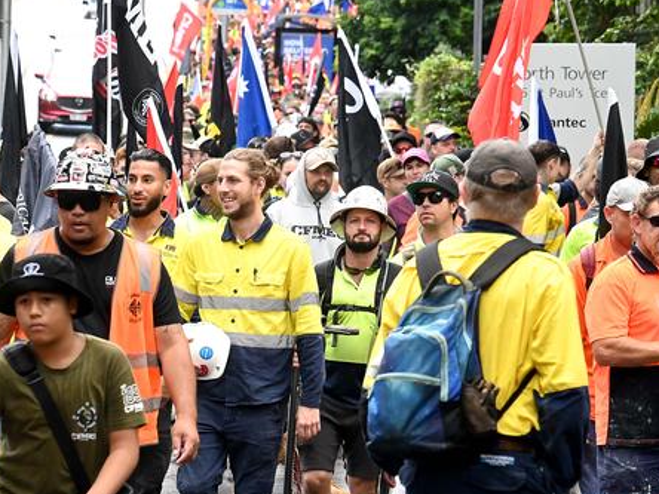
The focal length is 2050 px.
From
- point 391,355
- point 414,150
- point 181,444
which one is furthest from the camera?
point 414,150

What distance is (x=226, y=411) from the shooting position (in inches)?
385

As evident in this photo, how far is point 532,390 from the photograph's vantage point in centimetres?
641

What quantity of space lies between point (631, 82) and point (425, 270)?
11732 mm

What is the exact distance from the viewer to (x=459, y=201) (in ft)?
36.7

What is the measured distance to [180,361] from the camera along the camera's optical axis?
8.27 m

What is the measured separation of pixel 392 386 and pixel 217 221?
18.1 ft

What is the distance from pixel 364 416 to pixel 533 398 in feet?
1.85

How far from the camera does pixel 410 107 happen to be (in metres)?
42.9

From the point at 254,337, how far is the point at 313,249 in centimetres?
355

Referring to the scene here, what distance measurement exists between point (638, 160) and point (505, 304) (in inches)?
269

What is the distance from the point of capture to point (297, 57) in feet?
160

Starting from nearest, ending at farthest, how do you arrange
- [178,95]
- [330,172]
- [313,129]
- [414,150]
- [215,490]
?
[215,490] → [330,172] → [414,150] → [178,95] → [313,129]

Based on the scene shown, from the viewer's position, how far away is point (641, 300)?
8.98 meters

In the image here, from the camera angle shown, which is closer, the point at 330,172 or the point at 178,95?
the point at 330,172

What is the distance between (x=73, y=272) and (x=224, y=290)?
2.97 meters

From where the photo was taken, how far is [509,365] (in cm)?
637

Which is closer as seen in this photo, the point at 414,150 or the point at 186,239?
the point at 186,239

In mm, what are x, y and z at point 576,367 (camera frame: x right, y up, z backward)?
(764, -372, -6332)

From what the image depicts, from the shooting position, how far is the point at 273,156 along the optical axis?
1817 centimetres

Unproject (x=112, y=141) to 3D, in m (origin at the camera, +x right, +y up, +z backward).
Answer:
(-1.95, 0.94, -18.33)

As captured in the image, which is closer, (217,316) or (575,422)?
(575,422)

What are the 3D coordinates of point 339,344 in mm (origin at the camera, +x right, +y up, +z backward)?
(51, -515, -10772)
